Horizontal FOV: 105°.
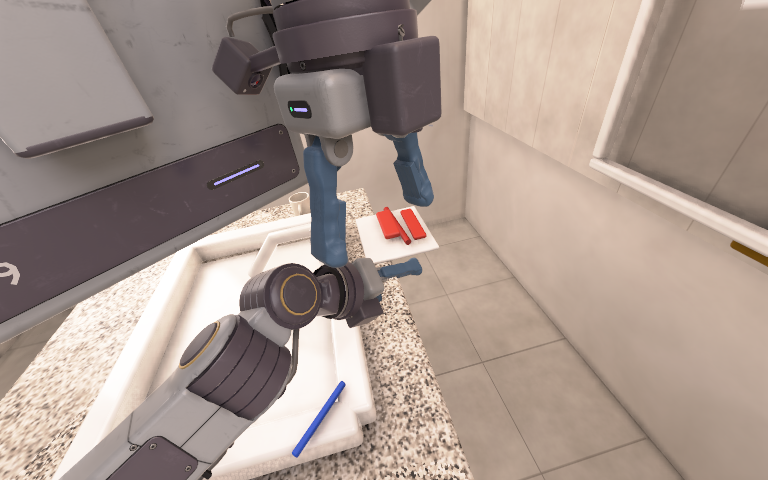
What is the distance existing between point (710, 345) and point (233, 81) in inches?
50.71

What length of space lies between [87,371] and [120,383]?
0.637ft

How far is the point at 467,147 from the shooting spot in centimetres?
204.2

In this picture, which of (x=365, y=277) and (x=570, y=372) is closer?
(x=365, y=277)

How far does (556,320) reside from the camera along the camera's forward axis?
152.6 cm

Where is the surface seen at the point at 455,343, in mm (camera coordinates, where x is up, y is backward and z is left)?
(-537, -1531, -371)

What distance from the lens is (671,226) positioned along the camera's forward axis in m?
0.88

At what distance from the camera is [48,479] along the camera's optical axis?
49.7cm

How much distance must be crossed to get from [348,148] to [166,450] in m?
0.24

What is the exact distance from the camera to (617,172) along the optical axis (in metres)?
0.85

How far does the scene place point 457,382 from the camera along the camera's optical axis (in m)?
1.38

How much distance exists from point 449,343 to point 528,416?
44.8 centimetres

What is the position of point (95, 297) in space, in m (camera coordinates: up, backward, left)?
(-0.166, -0.853, 0.833)

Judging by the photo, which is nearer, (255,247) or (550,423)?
(255,247)

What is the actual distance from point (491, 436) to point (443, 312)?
0.63 metres

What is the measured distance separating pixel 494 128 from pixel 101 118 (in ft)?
5.92

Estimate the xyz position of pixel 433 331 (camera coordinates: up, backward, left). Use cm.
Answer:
(-49.7, -160.3, -26.9)

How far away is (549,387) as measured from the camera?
4.297 feet

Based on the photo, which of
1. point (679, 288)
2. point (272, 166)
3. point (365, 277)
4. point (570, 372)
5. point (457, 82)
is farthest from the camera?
point (457, 82)

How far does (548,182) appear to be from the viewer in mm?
1347

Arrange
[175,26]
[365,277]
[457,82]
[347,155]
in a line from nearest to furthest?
[347,155] → [175,26] → [365,277] → [457,82]

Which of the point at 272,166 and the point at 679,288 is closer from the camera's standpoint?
the point at 272,166

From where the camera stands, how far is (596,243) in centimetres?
116.0
